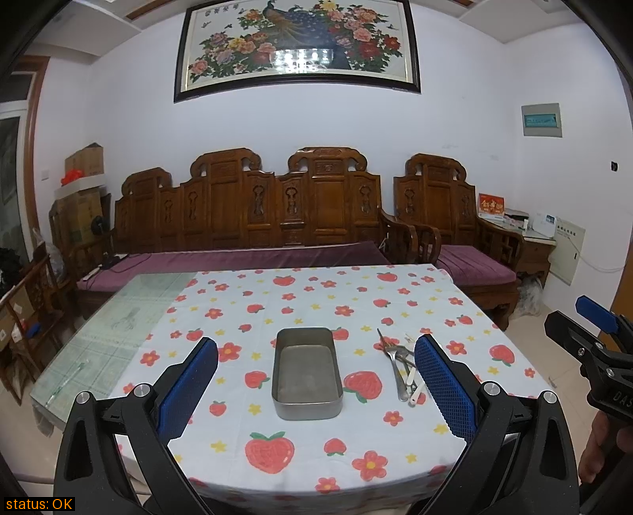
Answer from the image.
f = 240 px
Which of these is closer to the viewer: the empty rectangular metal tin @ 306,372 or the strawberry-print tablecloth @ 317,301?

the empty rectangular metal tin

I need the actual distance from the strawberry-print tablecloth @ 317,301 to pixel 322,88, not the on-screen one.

around 1.43 metres

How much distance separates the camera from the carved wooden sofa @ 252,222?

around 1.54 metres

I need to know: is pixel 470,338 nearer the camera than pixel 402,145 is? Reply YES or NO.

YES

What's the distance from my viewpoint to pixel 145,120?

around 1.28 metres

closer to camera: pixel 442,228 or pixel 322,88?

pixel 322,88

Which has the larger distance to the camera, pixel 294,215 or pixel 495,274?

pixel 294,215

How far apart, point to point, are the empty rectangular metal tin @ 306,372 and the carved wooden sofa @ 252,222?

around 1.25 metres

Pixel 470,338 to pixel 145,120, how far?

around 2.33 metres

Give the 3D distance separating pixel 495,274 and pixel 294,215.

around 1.27 metres

